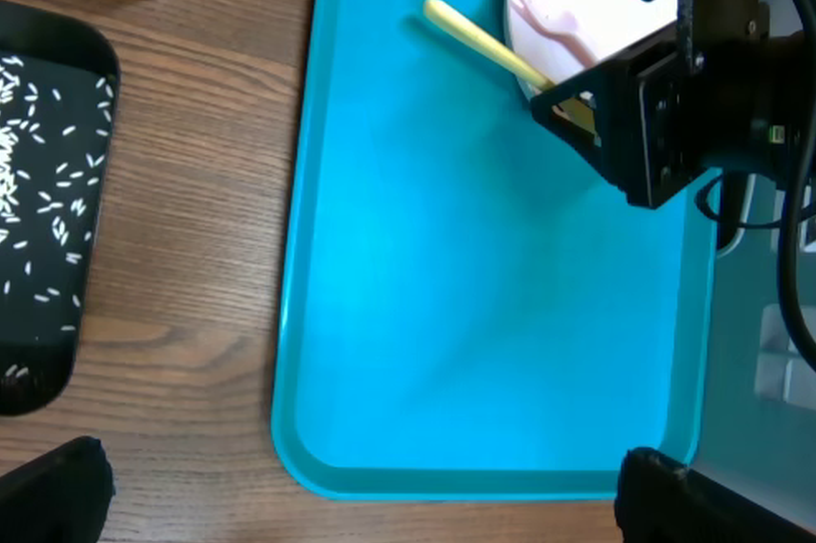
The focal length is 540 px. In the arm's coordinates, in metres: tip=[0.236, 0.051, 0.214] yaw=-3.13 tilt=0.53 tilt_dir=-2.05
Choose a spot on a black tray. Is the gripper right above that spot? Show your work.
Black tray: pixel (9, 327)
Going straight down, the gripper lands at: (258, 338)
Error right in the picture ≈ -0.127 m
Error up in the picture ≈ 0.007 m
Picture right, in the arm's axes = (cos(yaw), sin(yaw)) = (cos(-3.13), sin(-3.13)) = (-1.000, -0.012)
Picture up, in the arm's axes = (-sin(yaw), cos(yaw)) = (0.012, -1.000)
Move = error right × picture right + error up × picture up = -0.127 × (-1.000, -0.012) + 0.007 × (0.012, -1.000) = (0.127, -0.005) m
New position = tip + move = (0.236, 0.051) + (0.127, -0.005) = (0.363, 0.046) m
Length of the move = √(0.127² + (-0.005)²) = 0.127 m
Lined up (within 0.02 m)? 0.127 ≥ 0.02, so no
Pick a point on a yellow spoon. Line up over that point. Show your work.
Yellow spoon: pixel (450, 20)
Going straight down, the gripper lands at: (258, 338)
Error right in the picture ≈ 0.110 m
Error up in the picture ≈ 0.192 m
Picture right, in the arm's axes = (cos(yaw), sin(yaw)) = (cos(-3.13), sin(-3.13)) = (-1.000, -0.012)
Picture up, in the arm's axes = (-sin(yaw), cos(yaw)) = (0.012, -1.000)
Move = error right × picture right + error up × picture up = 0.110 × (-1.000, -0.012) + 0.192 × (0.012, -1.000) = (-0.108, -0.193) m
New position = tip + move = (0.236, 0.051) + (-0.108, -0.193) = (0.128, -0.142) m
Length of the move = √((-0.108)² + (-0.193)²) = 0.221 m
Lined up to begin with (within 0.02 m)? 0.221 ≥ 0.02, so no
